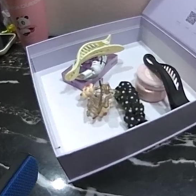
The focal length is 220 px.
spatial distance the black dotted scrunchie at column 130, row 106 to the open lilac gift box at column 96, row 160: 0.084 m.
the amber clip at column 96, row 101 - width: 0.039 m.
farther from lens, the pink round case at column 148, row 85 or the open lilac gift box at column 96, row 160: The pink round case.
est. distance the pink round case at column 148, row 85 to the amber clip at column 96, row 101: 0.074 m.
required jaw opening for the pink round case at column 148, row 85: 0.037 m.
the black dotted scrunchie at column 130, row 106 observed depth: 0.279 m.
